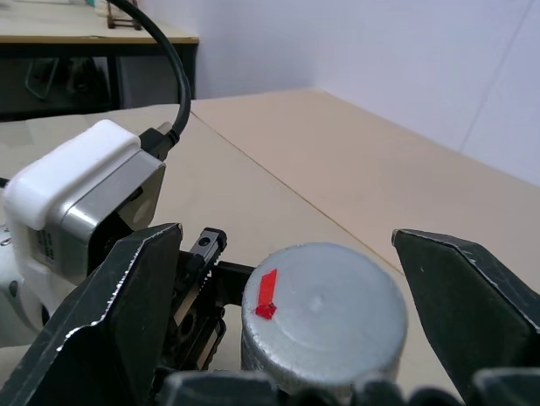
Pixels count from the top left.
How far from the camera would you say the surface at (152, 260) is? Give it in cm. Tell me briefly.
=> About 8 cm.
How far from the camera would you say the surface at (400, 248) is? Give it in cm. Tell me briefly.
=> About 10 cm.
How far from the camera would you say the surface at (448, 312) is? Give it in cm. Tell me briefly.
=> About 8 cm.
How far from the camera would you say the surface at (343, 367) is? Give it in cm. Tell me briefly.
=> About 8 cm.
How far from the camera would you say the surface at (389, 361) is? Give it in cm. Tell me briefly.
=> About 8 cm.
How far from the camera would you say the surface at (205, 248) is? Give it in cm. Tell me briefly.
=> About 17 cm.
